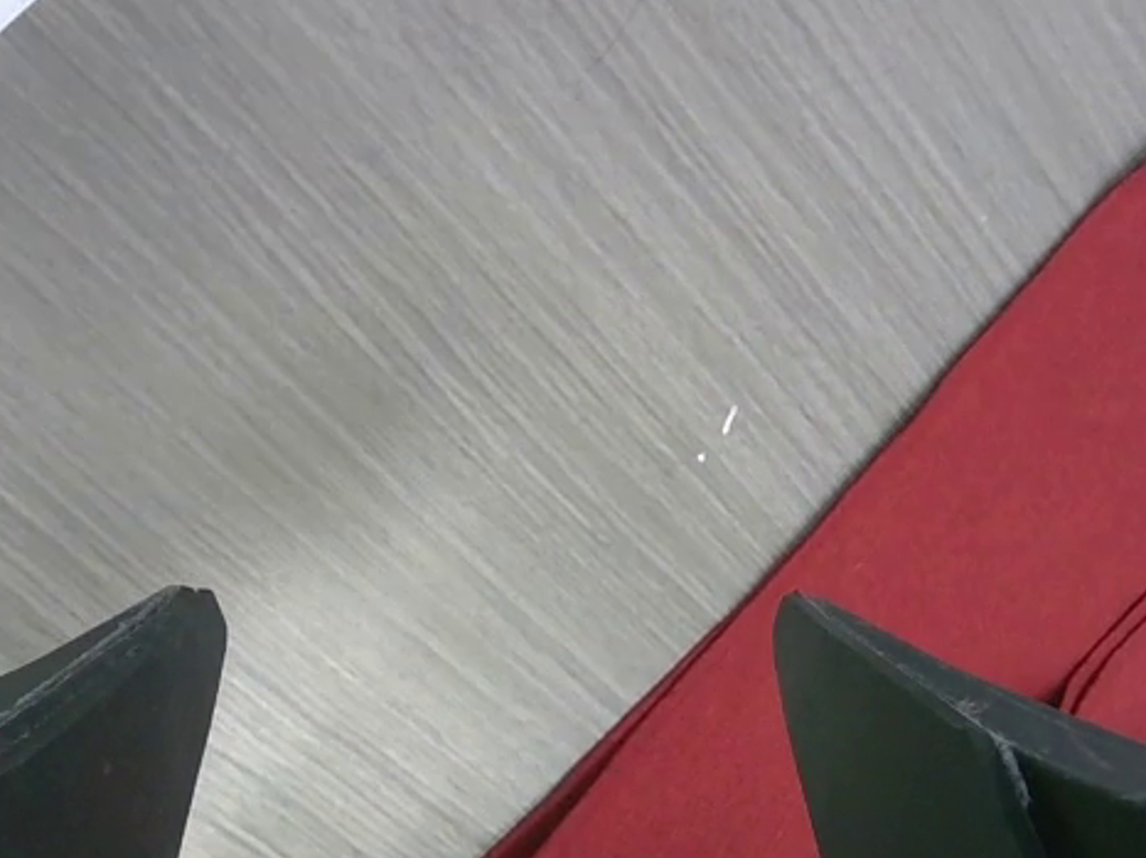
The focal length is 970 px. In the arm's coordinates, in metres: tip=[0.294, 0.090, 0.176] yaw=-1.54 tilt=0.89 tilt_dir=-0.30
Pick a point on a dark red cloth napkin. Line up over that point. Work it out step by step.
Dark red cloth napkin: at (1075, 529)
Where the gripper would land: (306, 532)
Error right in the picture ≈ 0.336 m
Error up in the picture ≈ -0.008 m
Picture right, in the arm's axes = (cos(yaw), sin(yaw)) = (cos(-1.54), sin(-1.54)) = (0.031, -1.000)
Picture up, in the arm's axes = (-sin(yaw), cos(yaw)) = (1.000, 0.031)
Move = error right * picture right + error up * picture up = 0.336 * (0.031, -1.000) + (-0.008) * (1.000, 0.031) = (0.002, -0.336) m
Target = tip + move = (0.294, 0.090) + (0.002, -0.336) = (0.296, -0.246) m
Length of the move = sqrt(0.002^2 + (-0.336)^2) = 0.336 m
Already lined up (within 0.02 m)? 0.336 >= 0.02, so no
